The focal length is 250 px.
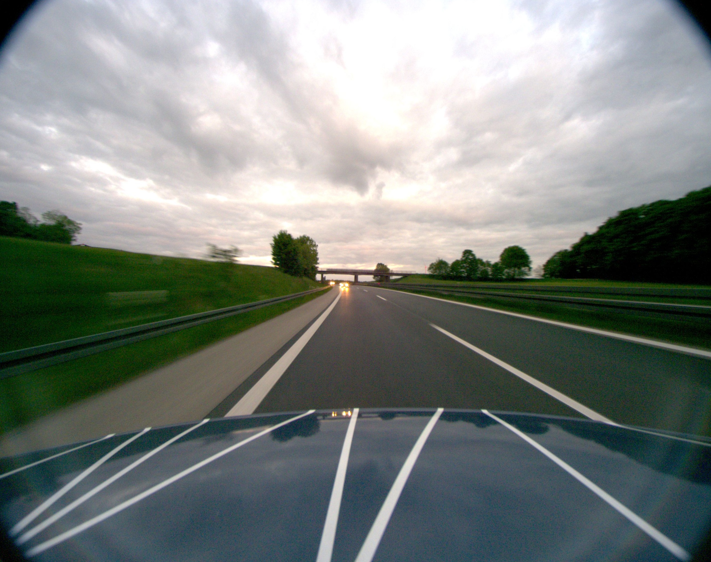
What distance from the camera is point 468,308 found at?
1403 cm

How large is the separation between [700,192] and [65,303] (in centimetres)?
14193

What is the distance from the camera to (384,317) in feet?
37.6

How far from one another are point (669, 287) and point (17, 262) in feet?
386

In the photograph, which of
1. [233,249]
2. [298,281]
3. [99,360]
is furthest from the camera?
[298,281]

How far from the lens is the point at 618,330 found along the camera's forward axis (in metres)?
7.31

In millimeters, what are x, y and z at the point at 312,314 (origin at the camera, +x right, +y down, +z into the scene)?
(-2280, 1575, 12931)

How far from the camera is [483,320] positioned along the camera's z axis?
32.9ft

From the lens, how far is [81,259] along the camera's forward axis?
10.2m

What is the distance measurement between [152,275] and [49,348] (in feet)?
25.1

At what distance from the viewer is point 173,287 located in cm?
1187

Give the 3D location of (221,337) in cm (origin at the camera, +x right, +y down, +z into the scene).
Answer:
(-397, 157, 733)

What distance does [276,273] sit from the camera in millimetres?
33720

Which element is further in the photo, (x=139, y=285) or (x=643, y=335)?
(x=139, y=285)

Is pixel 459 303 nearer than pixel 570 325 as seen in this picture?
No

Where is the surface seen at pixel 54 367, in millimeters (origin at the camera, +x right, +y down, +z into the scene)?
(-4132, 1135, 3411)

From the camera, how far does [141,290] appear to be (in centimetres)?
998

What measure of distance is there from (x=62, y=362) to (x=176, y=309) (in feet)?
24.8

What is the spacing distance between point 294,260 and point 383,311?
3490cm

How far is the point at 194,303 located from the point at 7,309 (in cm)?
619

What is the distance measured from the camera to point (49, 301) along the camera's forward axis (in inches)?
253

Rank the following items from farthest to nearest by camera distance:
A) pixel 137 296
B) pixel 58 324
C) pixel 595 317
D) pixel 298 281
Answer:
1. pixel 298 281
2. pixel 137 296
3. pixel 595 317
4. pixel 58 324

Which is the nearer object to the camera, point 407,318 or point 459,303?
point 407,318
